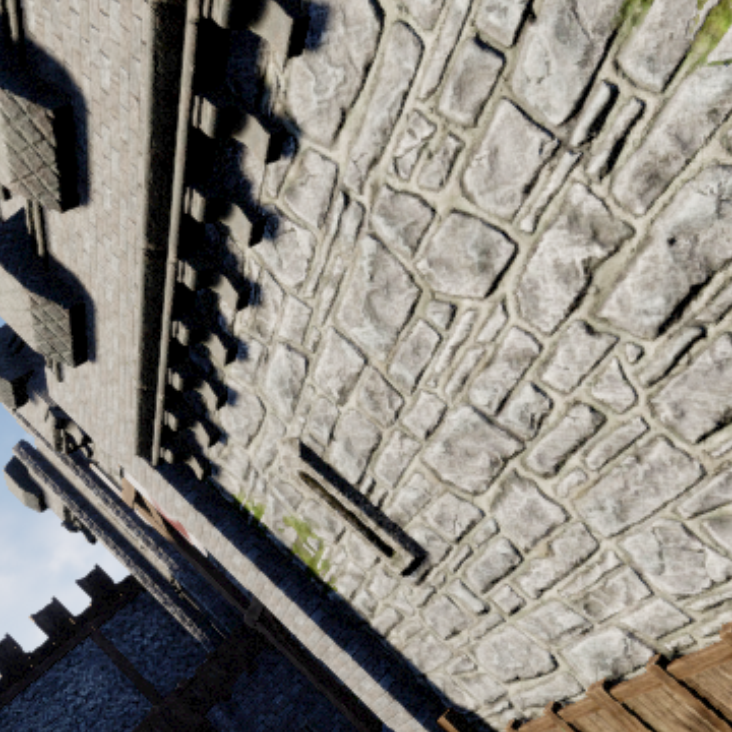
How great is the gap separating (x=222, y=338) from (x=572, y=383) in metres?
4.63

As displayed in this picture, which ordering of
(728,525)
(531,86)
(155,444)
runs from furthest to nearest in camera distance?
(155,444), (728,525), (531,86)

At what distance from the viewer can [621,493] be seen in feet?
20.1

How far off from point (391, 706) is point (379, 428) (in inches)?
205

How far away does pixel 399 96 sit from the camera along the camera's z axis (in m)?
5.72

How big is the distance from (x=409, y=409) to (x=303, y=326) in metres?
1.59

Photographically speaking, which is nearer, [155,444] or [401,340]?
[401,340]

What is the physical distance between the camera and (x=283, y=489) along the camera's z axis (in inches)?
382

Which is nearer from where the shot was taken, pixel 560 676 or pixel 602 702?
pixel 602 702

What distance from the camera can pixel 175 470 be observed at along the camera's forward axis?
11.2 meters

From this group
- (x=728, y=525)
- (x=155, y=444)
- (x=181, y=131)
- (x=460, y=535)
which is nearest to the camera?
(x=728, y=525)

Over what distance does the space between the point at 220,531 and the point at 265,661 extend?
830 centimetres

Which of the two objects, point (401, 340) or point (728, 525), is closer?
point (728, 525)

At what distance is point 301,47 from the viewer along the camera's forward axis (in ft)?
19.8

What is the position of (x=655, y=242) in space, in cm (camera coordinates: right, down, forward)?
(204, -83, 503)

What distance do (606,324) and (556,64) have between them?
192 centimetres

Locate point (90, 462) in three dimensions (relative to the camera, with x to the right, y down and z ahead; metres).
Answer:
(-8.62, 3.03, 19.37)

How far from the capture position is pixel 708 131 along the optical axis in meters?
4.56

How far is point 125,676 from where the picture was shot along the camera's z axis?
2163 cm

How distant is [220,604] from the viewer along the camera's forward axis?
1842 cm

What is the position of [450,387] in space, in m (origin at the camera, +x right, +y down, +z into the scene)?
(0.83, 0.26, 6.79)

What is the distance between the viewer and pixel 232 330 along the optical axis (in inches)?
338

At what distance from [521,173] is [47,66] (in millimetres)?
5505
